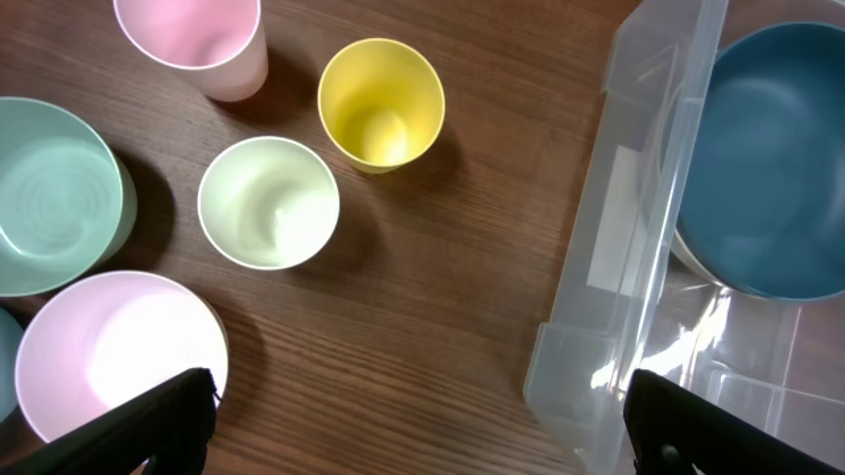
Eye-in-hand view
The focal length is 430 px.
In a selfie-style mirrored version of this photo, is the pale green cup at (69,199) on the right side?

yes

Sweeping the pink cup at (201,34) farther from the pale green cup at (69,199): fingers go on which side of the pink cup at (201,34), left or right, in the camera view?

left

If you cut the picture in two and binned the half without the part of the pink bowl at (124,330), which half, right or left, did you bin?

right

Reading the photo row by row from the top, which of the pale green cup at (69,199) or the yellow cup at (383,100) would you reach first?

the yellow cup

Is the pink cup at (201,34) inside a full-height crop that spans from the image's left edge to the gripper?

yes

Laying a cloth over one half of the frame, left or right, which half leaves the part of the pink bowl at (124,330) uncovered?

right

